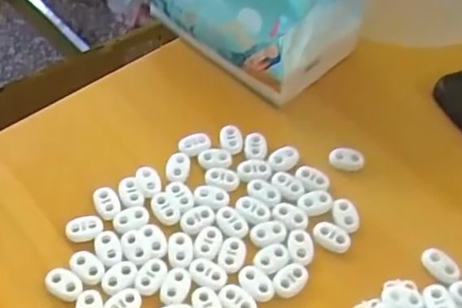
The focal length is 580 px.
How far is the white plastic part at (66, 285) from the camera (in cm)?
33.2
